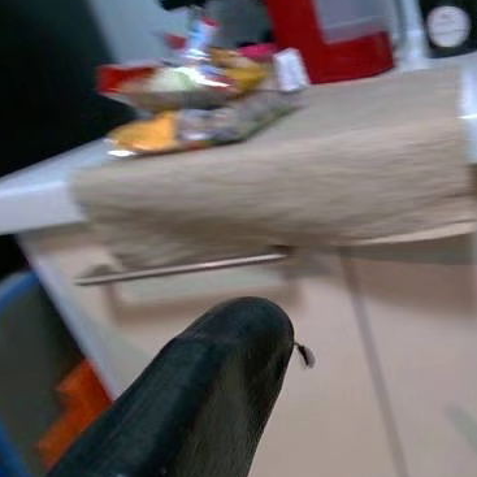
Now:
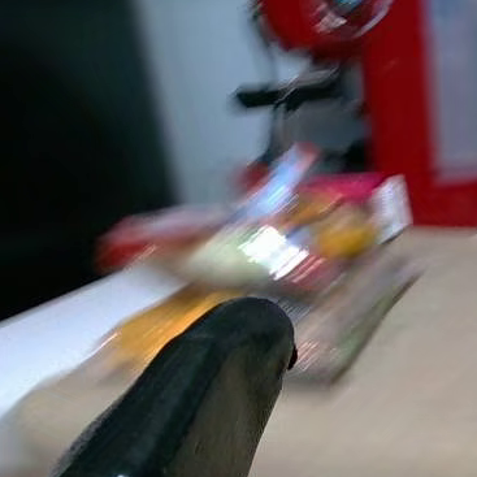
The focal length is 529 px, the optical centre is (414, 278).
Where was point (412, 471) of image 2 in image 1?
[276, 159]
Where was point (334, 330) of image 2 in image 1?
[238, 118]
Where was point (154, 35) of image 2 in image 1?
out of view
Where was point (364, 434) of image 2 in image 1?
[252, 150]
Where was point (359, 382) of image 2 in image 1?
[254, 138]
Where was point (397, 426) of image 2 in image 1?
[269, 145]
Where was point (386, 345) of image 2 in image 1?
[273, 126]
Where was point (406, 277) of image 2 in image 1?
[293, 101]
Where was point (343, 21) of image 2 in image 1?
out of view
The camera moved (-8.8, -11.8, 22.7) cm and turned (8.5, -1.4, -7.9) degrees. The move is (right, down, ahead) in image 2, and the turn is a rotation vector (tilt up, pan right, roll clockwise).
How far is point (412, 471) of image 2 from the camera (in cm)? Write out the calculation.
In image 1: (276, 159)
Lens distortion: small
Corrected for the turn = (276, 159) rotated by (-8.5, 1.4, 7.9) degrees = (305, 223)
Shift in y = 223 - 471 = -248 px
Pixels from centre = 223 - 278 = -55 px
Depth = (focal length * move down - pixels from centre * move ahead) / shift = (529 * (-11.8) - (-55) * 22.7) / (-248) = (-6242.2 - (-1248.5)) / (-248) = -4993.7 / (-248) = 20.1 cm
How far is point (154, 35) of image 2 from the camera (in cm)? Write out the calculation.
In image 1: out of view, so can't triangulate
Depth by eye ≈ 83.2 cm
